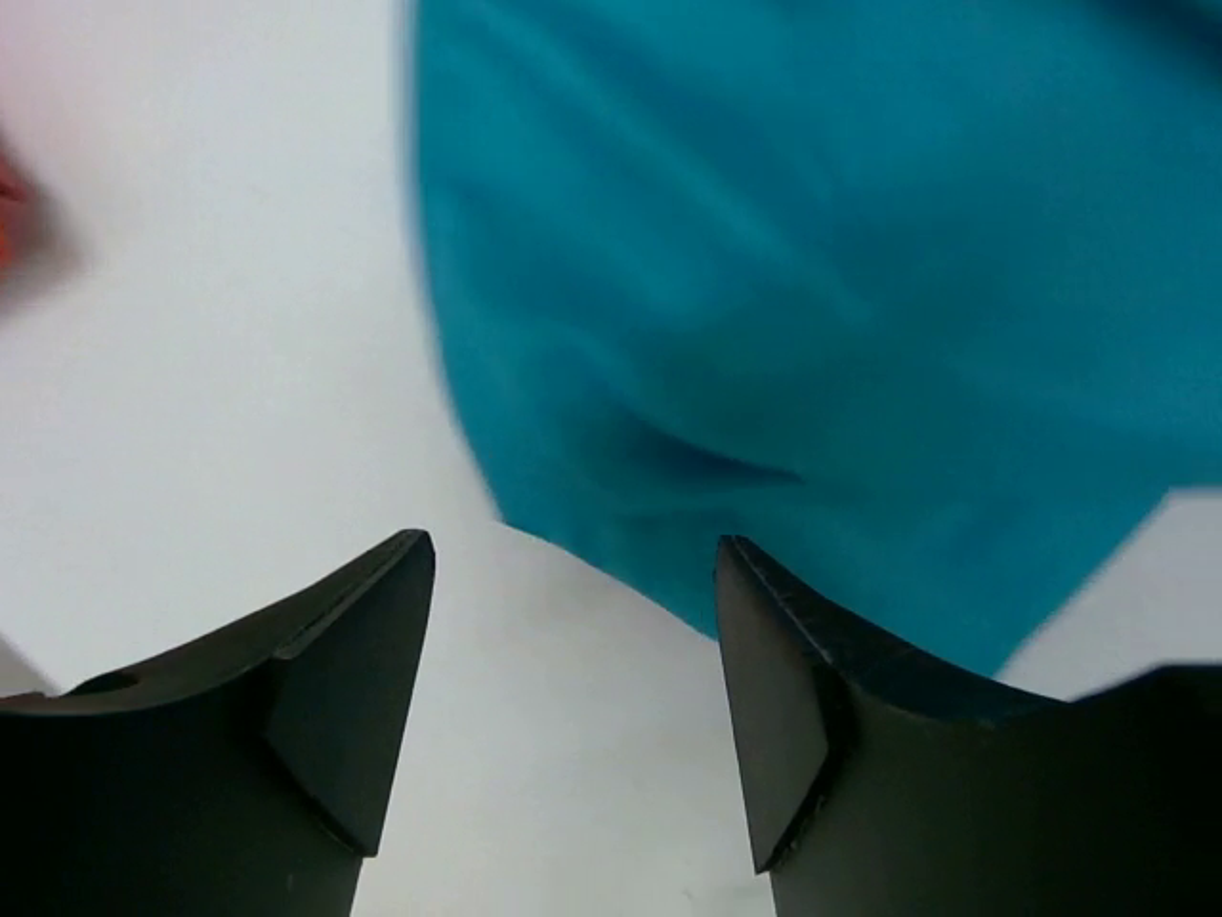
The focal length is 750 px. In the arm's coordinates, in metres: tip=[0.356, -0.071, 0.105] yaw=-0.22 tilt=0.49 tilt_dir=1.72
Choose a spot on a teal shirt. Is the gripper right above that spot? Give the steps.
Teal shirt: at (846, 285)
Where the gripper would land: (636, 401)
Offset right in the picture ≈ 0.056 m
Offset up in the picture ≈ 0.037 m
Picture right, in the arm's axes = (cos(yaw), sin(yaw)) = (cos(-0.22), sin(-0.22)) = (0.976, -0.218)
Picture up, in the arm's axes = (-sin(yaw), cos(yaw)) = (0.218, 0.976)
Move = offset right · picture right + offset up · picture up = 0.056 · (0.976, -0.218) + 0.037 · (0.218, 0.976) = (0.063, 0.024) m
Target = tip + move = (0.356, -0.071) + (0.063, 0.024) = (0.419, -0.047) m
Distance to move = √(0.063² + 0.024²) = 0.067 m
Lined up (within 0.02 m)? 0.067 ≥ 0.02, so no
